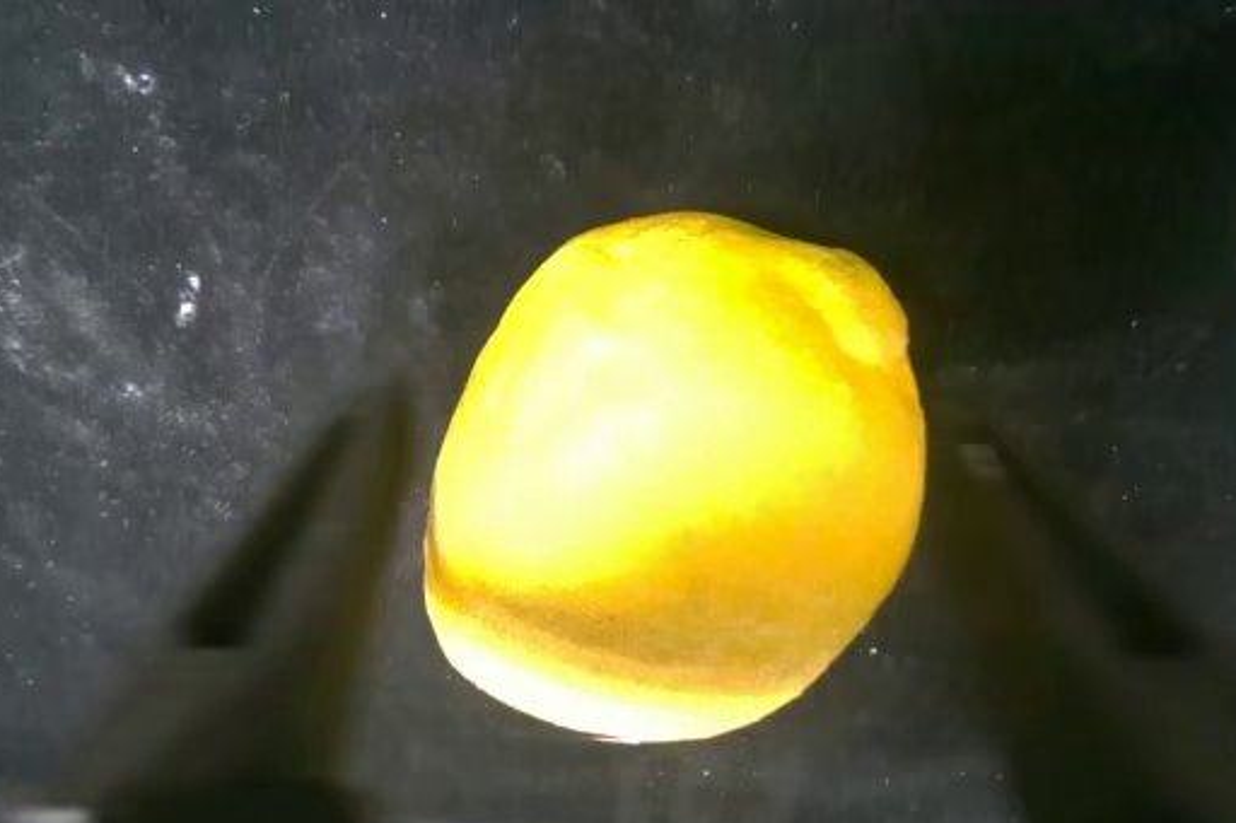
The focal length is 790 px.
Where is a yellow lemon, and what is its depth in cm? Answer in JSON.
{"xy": [679, 495], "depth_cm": 8.5}
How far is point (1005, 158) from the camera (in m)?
0.106
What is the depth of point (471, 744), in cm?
21.4
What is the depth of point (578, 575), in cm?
9.1
